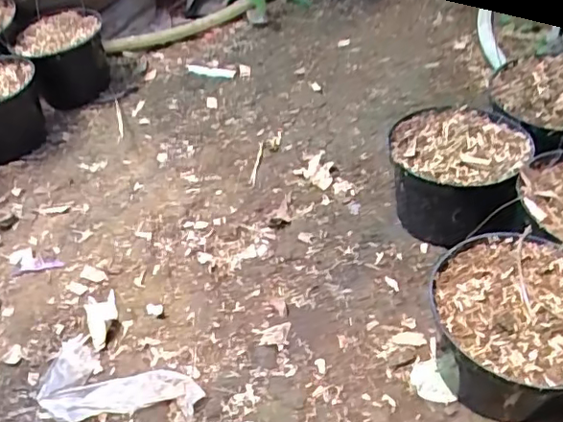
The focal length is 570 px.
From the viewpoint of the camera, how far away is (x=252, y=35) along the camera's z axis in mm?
1005

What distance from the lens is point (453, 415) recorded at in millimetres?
522

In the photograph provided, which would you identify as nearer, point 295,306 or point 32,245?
point 295,306

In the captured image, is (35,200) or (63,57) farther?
(63,57)

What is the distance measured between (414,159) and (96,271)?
1.278ft

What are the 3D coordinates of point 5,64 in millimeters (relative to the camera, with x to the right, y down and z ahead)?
(-419, -222, 838)

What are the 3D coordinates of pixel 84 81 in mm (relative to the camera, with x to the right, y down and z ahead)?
(-337, -223, 953)

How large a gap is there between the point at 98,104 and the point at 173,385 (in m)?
0.542

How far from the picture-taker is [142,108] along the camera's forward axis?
0.883 m

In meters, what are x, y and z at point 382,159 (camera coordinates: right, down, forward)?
(0.134, -0.068, 0.764)

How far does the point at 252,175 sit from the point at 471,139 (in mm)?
280

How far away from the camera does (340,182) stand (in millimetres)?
742

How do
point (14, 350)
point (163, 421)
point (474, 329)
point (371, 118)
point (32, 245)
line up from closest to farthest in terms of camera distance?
point (474, 329)
point (163, 421)
point (14, 350)
point (32, 245)
point (371, 118)

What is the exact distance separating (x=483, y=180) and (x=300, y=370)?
0.261 metres

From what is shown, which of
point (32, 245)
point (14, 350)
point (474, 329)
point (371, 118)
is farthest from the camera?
point (371, 118)

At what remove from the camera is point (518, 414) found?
50.9 centimetres

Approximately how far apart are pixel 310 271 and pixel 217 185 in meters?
0.194

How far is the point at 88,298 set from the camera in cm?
64.2

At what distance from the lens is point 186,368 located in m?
0.565

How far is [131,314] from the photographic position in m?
0.620

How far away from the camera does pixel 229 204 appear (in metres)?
0.721

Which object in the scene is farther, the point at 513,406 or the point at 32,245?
the point at 32,245

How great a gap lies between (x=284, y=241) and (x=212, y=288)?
102 millimetres
